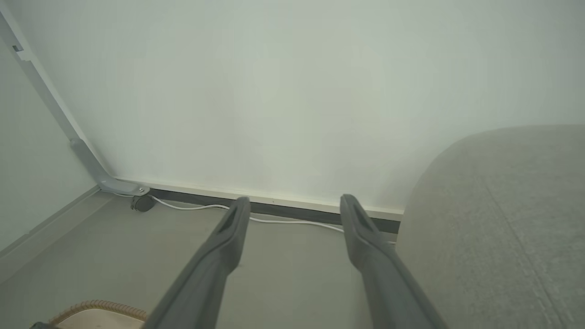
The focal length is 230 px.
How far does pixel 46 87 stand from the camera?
0.613 m

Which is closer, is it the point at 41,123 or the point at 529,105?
the point at 529,105

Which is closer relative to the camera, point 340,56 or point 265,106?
point 340,56

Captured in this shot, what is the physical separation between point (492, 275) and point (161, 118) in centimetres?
68.3

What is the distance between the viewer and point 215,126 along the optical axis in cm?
54.6

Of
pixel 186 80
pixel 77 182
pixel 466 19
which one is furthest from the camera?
pixel 77 182

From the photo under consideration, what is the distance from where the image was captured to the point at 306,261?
530 millimetres

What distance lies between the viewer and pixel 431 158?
0.435m

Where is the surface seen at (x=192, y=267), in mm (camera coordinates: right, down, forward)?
(-31, 27, 70)

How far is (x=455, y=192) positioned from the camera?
211mm

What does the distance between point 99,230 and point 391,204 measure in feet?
2.851

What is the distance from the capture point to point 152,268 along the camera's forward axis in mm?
560

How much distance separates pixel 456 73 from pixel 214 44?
0.423 metres

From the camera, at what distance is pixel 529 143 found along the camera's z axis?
20.1 cm

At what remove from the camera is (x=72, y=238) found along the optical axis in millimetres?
682

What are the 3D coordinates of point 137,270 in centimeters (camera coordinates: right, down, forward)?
(-38.8, 22.5, 55.9)

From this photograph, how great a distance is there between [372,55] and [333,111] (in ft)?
0.370

